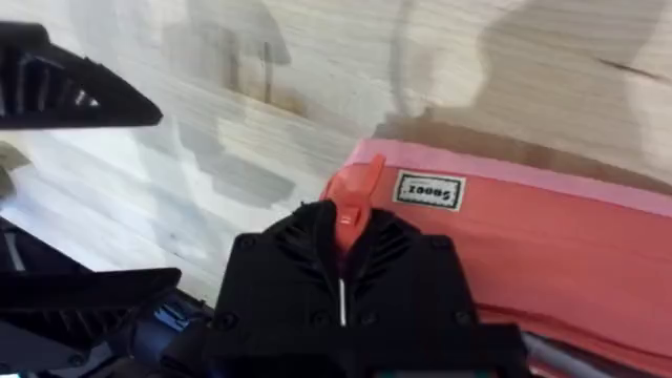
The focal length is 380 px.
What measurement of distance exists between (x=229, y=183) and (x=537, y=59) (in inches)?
10.47

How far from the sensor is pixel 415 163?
225mm

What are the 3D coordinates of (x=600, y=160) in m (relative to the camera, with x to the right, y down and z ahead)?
(0.146, -0.013, 0.216)

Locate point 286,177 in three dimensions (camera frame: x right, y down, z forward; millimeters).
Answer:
(-46, -5, 324)

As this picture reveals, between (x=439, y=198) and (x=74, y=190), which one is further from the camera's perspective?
(x=74, y=190)

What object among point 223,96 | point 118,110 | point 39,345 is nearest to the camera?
point 118,110

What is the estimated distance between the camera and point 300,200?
0.328 metres

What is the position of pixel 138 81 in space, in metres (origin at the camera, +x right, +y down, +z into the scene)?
(-0.183, -0.093, 0.347)

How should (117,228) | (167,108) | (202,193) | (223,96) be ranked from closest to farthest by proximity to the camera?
(223,96) < (167,108) < (202,193) < (117,228)

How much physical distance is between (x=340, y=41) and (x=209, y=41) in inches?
4.36

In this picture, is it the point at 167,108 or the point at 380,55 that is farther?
the point at 167,108

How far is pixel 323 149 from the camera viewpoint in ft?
0.966

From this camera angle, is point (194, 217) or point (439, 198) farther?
point (194, 217)

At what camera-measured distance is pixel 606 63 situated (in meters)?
0.195

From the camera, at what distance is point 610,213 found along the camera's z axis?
199mm

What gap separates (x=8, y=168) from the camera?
21.08 inches

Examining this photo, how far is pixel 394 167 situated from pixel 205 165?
209mm

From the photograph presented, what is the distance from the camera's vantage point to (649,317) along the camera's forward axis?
19.2 centimetres

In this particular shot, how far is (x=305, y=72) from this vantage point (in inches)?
10.69

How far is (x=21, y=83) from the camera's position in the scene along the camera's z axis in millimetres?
155

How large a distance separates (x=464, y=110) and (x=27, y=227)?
682 millimetres

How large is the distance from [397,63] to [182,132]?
0.216 m

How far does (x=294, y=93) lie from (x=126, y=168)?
245 mm
